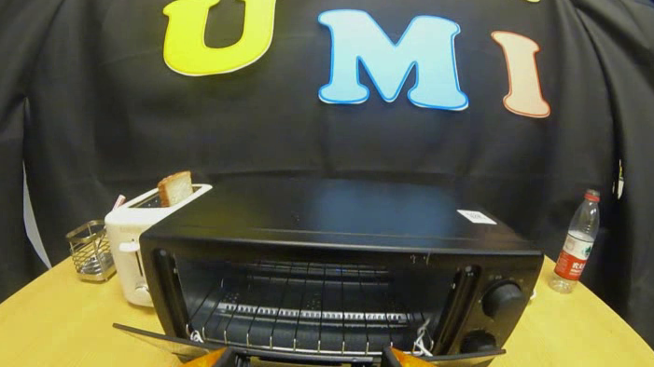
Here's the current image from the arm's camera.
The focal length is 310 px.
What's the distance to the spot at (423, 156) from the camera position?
Depth: 0.695 metres.
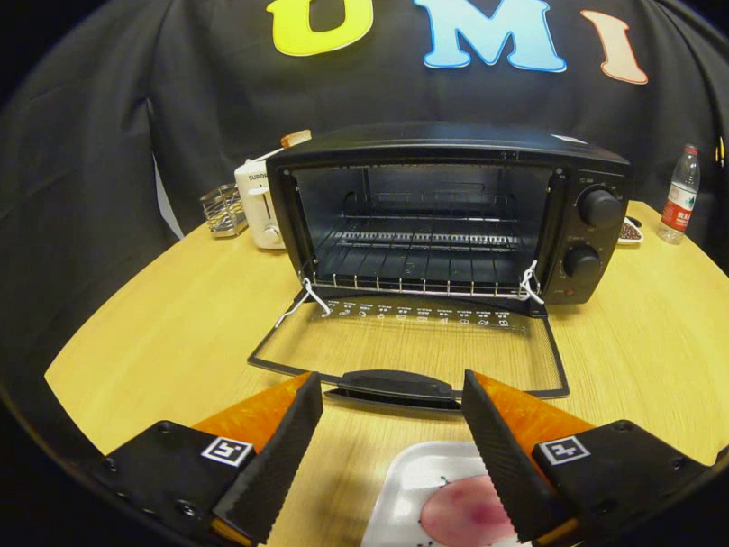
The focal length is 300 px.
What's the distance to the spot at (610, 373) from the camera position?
Depth: 0.194 metres.
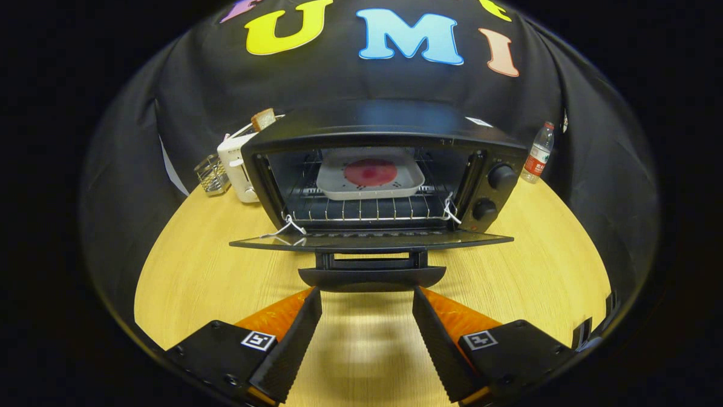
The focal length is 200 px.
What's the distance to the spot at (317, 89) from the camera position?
Depth: 0.549 metres.
